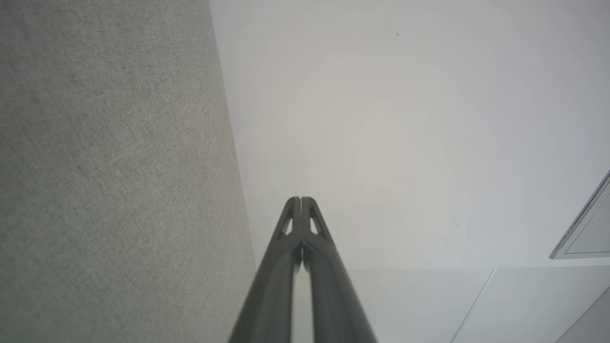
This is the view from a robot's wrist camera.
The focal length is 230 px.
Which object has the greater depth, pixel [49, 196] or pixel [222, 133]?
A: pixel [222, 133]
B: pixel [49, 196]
A: pixel [222, 133]
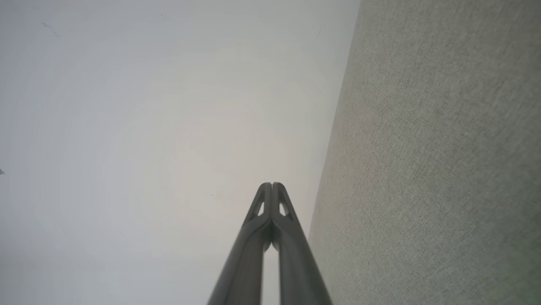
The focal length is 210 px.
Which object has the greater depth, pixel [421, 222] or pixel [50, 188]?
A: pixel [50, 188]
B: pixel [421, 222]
A: pixel [50, 188]
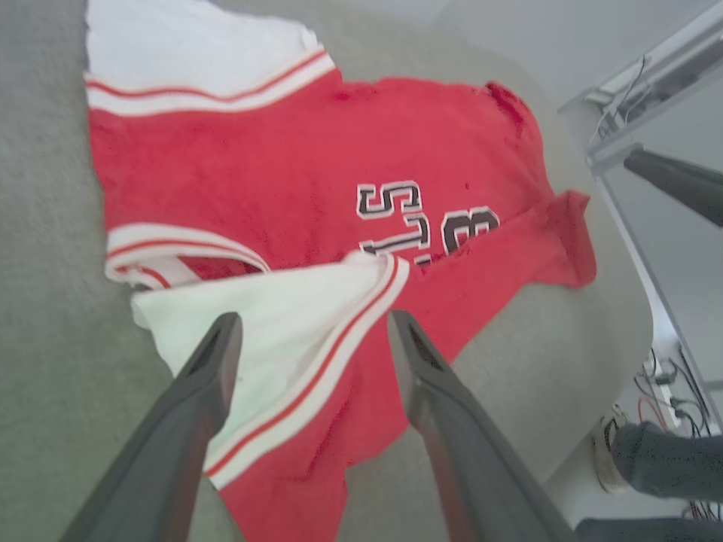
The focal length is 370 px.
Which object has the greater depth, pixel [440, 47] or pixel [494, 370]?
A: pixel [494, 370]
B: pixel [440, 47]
B: pixel [440, 47]
